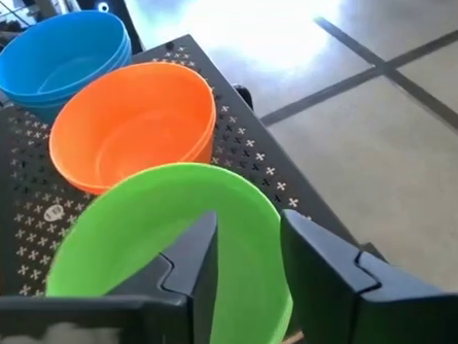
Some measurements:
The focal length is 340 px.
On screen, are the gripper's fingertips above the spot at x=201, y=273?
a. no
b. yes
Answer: b. yes
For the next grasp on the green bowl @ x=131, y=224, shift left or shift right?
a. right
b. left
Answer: b. left
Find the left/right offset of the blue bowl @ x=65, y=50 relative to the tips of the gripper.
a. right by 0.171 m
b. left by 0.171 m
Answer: b. left by 0.171 m
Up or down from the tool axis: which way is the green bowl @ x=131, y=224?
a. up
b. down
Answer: b. down
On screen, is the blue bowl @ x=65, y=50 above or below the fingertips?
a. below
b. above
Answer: b. above
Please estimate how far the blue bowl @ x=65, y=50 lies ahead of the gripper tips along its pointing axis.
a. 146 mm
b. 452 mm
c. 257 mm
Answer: c. 257 mm
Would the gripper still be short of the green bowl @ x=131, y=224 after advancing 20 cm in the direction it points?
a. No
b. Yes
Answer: a. No
